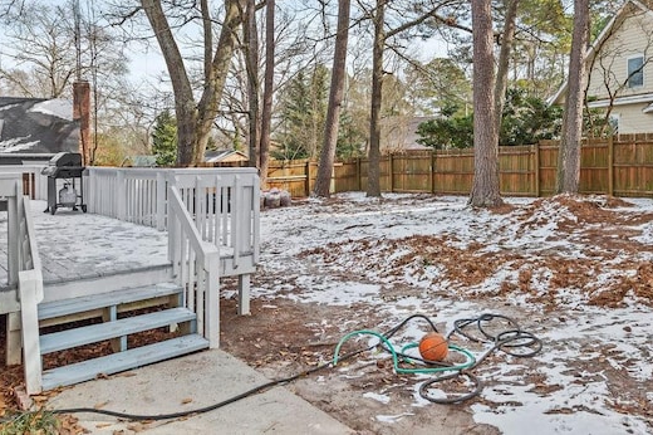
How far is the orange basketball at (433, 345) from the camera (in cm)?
344.7
